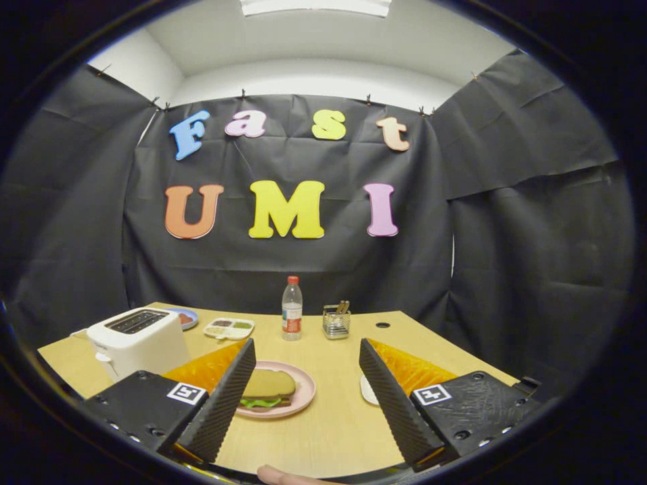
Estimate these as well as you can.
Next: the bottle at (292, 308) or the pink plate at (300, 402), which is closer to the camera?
The pink plate is closest.
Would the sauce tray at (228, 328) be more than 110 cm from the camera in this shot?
no
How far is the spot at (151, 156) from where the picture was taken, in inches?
33.0 in.
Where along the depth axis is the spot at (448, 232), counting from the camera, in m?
The spot at (448, 232) sits about 1.035 m away.
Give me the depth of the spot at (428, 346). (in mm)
The camera is 546 mm from the spot at (428, 346).
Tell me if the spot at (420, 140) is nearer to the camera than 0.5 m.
no
